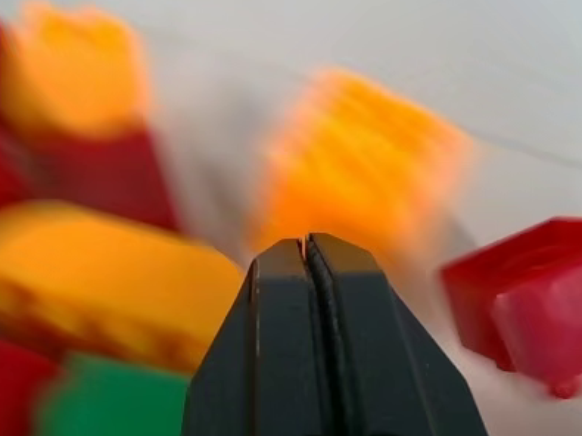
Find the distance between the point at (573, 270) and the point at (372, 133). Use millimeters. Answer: 52 mm
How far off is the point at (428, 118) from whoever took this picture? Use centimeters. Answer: 14 cm
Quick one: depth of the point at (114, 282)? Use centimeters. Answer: 12 cm
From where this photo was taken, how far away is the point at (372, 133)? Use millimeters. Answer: 135 mm
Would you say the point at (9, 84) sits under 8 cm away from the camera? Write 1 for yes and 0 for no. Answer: 0
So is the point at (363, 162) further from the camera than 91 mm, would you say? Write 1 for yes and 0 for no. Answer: 1
